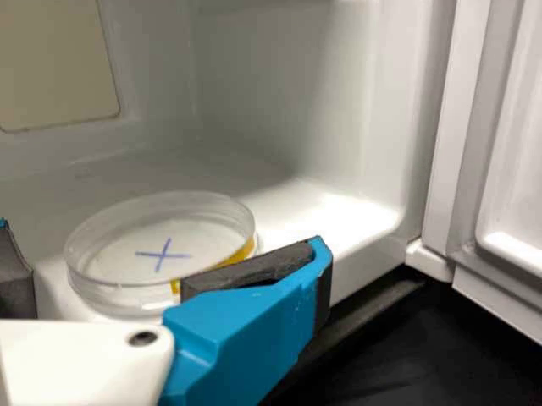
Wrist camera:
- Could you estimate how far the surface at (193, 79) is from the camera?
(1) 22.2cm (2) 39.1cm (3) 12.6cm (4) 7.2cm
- 2
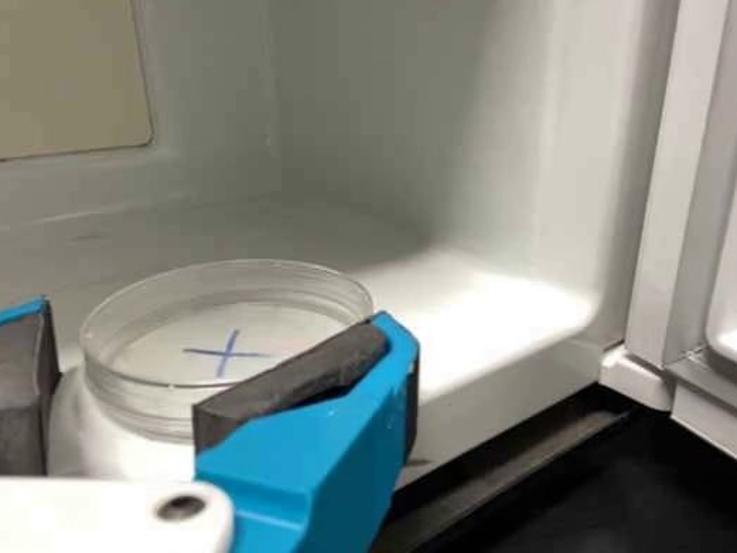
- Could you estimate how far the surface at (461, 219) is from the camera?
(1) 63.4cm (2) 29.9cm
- 2
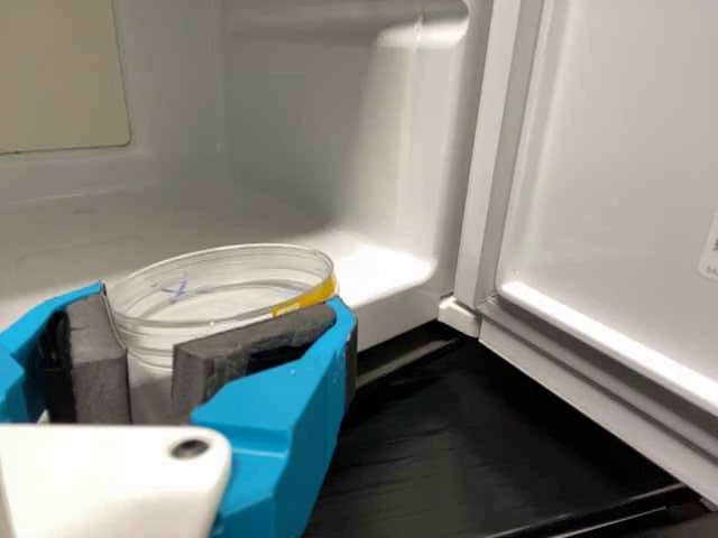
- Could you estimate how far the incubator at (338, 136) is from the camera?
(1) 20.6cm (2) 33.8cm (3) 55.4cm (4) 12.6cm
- 2
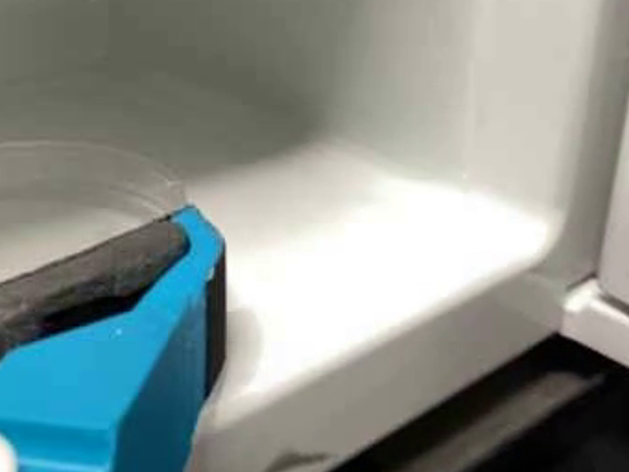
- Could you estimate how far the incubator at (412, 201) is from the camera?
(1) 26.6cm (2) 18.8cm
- 1
